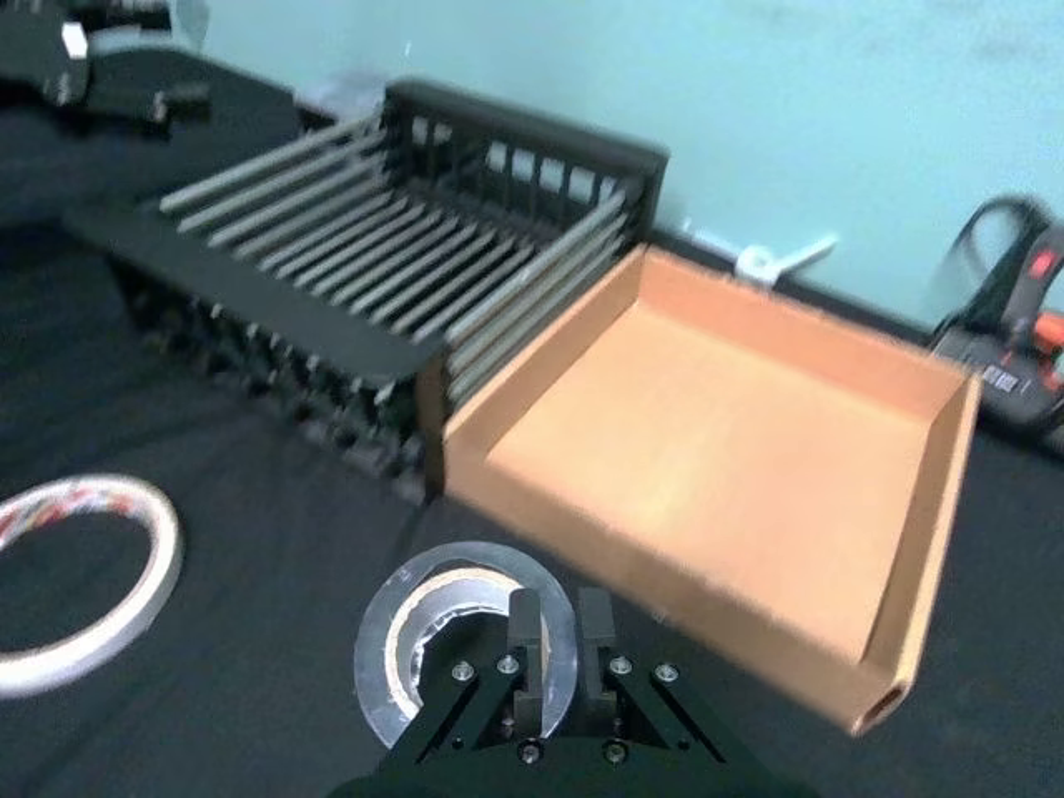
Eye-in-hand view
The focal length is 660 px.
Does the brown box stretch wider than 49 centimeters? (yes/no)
No.
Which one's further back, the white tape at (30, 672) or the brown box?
brown box
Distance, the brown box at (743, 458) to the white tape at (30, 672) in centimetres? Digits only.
31.5
